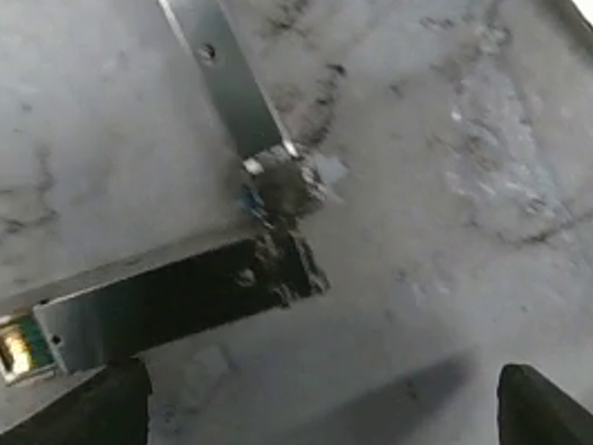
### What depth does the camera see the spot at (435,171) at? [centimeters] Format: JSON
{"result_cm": 14.9}

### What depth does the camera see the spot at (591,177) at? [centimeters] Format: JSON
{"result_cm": 15.2}

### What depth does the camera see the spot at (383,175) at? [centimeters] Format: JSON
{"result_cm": 14.8}

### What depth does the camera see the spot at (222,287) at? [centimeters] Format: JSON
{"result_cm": 13.7}

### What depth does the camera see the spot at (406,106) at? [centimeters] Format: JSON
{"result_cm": 14.6}

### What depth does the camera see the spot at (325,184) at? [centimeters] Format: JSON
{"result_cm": 14.8}

